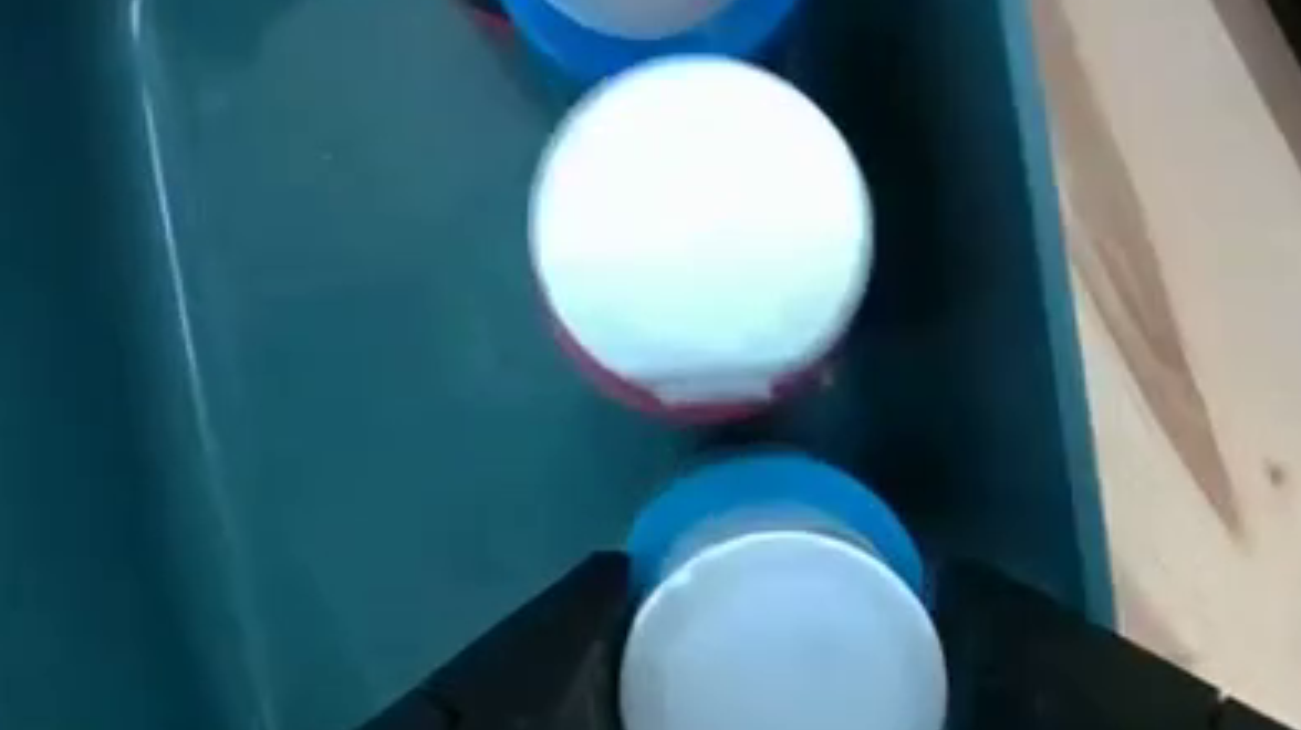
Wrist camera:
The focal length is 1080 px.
If this photo were mirrored left to right, would the part of the blue rounded plastic tray at column 61, row 313 end up on the right half? Yes.
If the blue rounded plastic tray at column 61, row 313 gets towed away from the middle of the image, which side goes first, left or right? Left.
